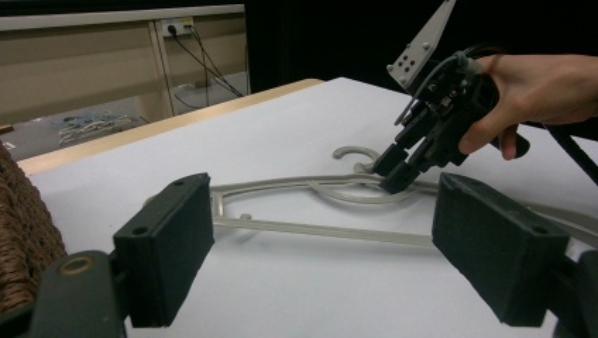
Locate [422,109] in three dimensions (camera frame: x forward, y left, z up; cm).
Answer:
(33.2, -13.4, 6.5)

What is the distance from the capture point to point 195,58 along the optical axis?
1603mm

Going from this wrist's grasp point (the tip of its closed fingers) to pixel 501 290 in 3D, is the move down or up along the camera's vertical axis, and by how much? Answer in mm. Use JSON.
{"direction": "down", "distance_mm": 22}

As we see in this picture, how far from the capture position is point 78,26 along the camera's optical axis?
4.078ft

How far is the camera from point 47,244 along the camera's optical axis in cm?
19.0

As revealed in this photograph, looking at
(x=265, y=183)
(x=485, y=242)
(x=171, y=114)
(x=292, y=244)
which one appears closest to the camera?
(x=485, y=242)

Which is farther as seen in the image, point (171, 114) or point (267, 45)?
point (171, 114)

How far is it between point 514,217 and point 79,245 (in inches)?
12.51

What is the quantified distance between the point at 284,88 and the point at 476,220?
654mm

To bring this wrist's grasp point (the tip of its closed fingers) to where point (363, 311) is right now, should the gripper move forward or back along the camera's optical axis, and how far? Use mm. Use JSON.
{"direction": "forward", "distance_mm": 106}

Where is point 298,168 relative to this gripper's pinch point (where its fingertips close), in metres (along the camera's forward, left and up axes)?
(0.268, 0.010, 0.008)

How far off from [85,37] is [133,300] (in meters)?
1.590

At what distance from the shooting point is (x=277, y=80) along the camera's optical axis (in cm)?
156.3

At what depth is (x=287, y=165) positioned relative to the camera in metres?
0.387

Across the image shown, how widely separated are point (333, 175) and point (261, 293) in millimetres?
178

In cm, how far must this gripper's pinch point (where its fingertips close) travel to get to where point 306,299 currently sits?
14.6

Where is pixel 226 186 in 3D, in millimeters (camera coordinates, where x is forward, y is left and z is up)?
(319, 76, -18)

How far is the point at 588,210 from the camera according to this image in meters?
0.316

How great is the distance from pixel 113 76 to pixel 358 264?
155.2cm

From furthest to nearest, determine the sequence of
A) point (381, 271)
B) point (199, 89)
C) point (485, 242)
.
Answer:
1. point (199, 89)
2. point (381, 271)
3. point (485, 242)

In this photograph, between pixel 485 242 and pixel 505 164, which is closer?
pixel 485 242

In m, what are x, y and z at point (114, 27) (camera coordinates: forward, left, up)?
(1.326, 0.804, 0.621)

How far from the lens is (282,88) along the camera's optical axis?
0.699 m

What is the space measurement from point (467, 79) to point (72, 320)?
0.313 meters

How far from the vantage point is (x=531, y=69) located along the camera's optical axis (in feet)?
0.839

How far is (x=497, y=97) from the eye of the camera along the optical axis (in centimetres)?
26.8

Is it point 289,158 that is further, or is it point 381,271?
point 289,158
